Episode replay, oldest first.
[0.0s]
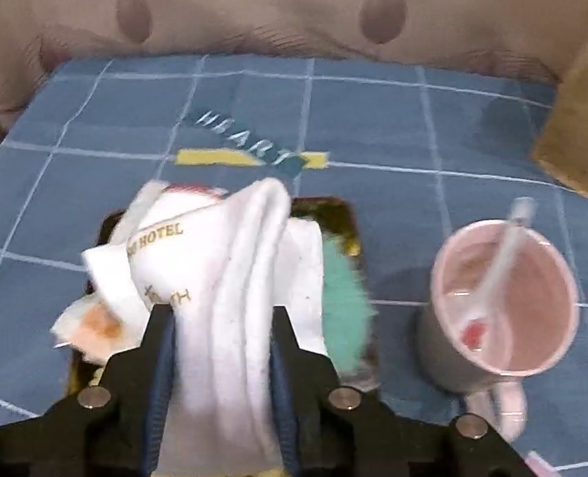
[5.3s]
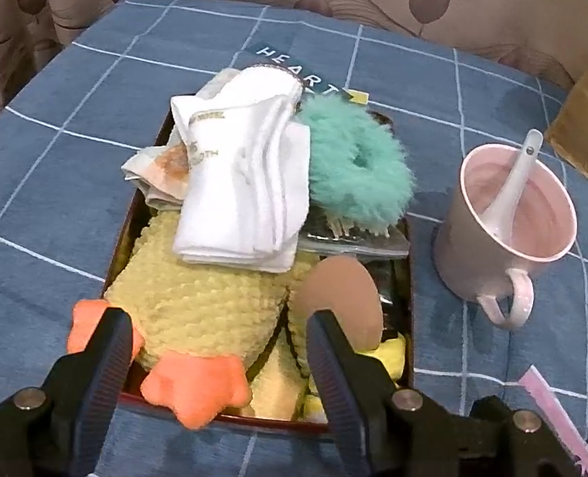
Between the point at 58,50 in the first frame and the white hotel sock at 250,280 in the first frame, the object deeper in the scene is the point at 58,50 in the first frame.
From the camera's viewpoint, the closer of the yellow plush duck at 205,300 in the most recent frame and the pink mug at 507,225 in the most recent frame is the yellow plush duck.
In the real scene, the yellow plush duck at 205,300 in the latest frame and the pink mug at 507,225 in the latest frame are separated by 0.22 metres, point to point.
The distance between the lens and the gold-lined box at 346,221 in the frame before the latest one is 0.27 metres.
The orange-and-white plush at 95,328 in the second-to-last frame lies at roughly 0.21 metres from the camera.
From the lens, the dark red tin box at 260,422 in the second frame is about 0.19 metres away.
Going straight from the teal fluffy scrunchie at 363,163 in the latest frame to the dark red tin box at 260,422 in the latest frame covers 0.15 metres.
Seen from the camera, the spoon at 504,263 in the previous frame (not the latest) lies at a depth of 0.24 metres.
